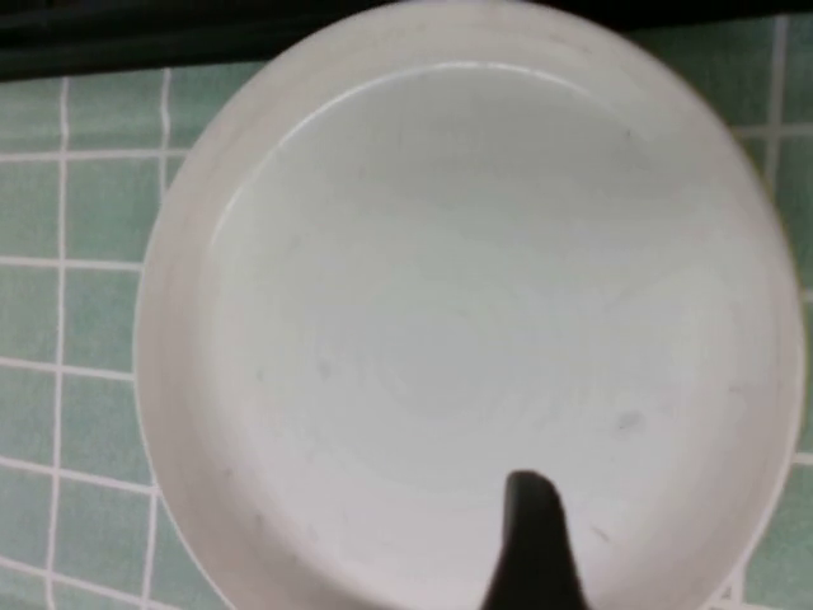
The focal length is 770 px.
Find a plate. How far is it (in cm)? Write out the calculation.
Pixel: (470, 305)
Edge pixels: (137, 305), (799, 305)
Size in the image = 799 - 137 = 662 px
Real size ≈ 21.1 cm
Depth = focal length · real size / size in the image = 770 · 21.1 / 662 = 24.5 cm
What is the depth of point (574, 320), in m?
0.240
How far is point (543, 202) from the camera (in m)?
0.241
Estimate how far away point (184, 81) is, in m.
0.298
